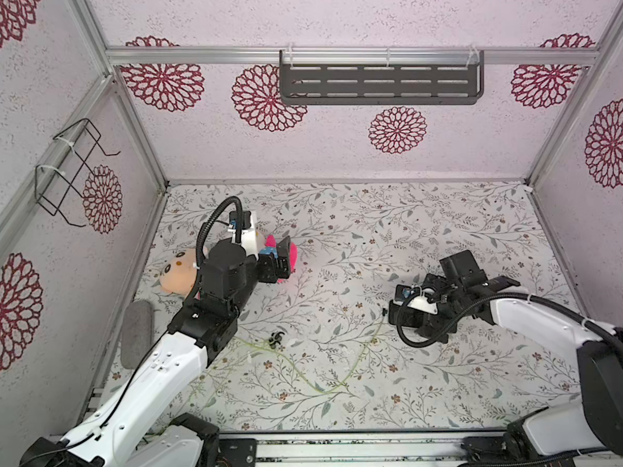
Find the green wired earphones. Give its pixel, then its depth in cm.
(275, 341), 89.9 cm
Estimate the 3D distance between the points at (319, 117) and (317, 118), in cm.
0.8
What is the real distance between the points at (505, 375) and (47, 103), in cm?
110.3
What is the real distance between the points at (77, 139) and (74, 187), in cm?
10.8
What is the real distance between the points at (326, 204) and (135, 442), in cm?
82.0
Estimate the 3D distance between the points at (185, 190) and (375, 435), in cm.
86.7
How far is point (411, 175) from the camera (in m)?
1.280
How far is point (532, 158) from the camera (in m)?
1.212
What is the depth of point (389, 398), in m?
0.831
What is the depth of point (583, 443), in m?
0.541
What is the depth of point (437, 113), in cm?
110.4
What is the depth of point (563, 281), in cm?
101.8
